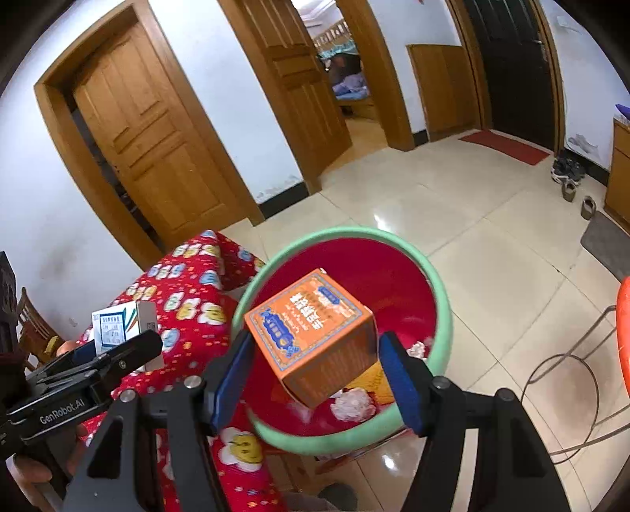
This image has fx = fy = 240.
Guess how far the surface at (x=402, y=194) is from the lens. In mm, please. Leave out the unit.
1278

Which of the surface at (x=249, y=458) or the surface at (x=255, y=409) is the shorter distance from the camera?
surface at (x=249, y=458)

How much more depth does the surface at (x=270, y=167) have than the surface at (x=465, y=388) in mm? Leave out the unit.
890

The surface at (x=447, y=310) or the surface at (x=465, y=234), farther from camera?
surface at (x=465, y=234)

